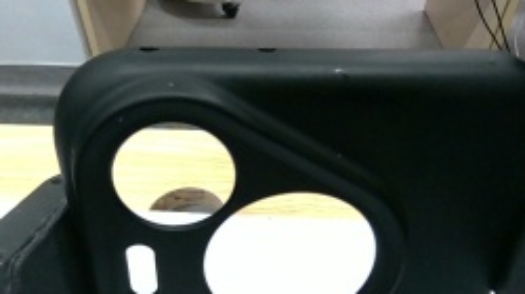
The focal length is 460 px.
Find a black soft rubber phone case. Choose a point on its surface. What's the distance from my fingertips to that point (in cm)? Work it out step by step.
Where the fingertips would meet: at (288, 186), depth ≈ 11.2 cm
Black soft rubber phone case: at (404, 133), depth ≈ 7.3 cm
Ahead = object depth - fingertip depth = 7.3 - 11.2 = -3.9 cm
Right of the fingertips ≈ 1.5 cm
Down from the fingertips ≈ -1.1 cm
Straight-line distance = sqrt(ahead^2 + right^2 + down^2) = sqrt((-3.9)^2 + 1.5^2 + (-1.1)^2) = 4.3 cm
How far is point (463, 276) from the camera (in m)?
0.086
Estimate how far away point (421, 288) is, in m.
0.086
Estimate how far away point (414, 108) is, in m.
0.071
